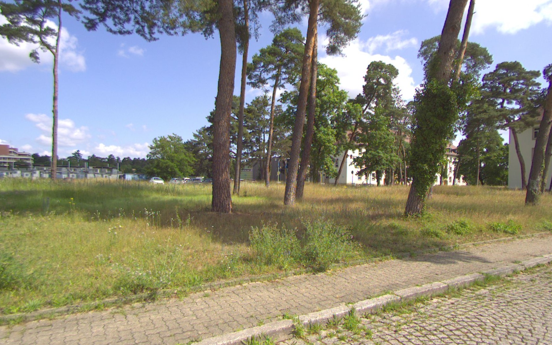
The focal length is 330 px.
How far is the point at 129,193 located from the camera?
67.5 ft

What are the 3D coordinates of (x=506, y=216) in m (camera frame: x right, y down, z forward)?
(7.53, 1.40, 10.90)

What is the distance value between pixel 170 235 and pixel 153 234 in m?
0.59

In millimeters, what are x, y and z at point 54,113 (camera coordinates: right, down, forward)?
(-23402, -5920, 33731)

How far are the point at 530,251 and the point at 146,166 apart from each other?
230ft

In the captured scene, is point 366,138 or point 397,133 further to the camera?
point 397,133

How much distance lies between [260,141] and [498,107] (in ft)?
144

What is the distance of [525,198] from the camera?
16642 millimetres

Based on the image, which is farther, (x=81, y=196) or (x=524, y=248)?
(x=81, y=196)

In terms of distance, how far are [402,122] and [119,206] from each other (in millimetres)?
73302

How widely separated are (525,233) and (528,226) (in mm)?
945

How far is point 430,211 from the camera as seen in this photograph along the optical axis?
11.9 meters

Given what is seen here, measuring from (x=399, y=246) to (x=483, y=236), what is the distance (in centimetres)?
327

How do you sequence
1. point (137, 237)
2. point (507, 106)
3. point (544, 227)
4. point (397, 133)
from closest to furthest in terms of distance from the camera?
1. point (137, 237)
2. point (544, 227)
3. point (507, 106)
4. point (397, 133)

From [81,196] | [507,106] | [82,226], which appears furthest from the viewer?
[507,106]

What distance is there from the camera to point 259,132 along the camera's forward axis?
74.1m

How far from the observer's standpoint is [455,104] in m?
9.80

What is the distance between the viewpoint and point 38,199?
12.6 m

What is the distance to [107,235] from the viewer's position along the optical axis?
5.84 meters

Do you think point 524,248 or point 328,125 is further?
point 328,125

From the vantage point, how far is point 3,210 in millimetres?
10664

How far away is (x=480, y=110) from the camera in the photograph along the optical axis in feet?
161

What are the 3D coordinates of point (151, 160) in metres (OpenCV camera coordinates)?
(-28.22, -2.68, 72.75)
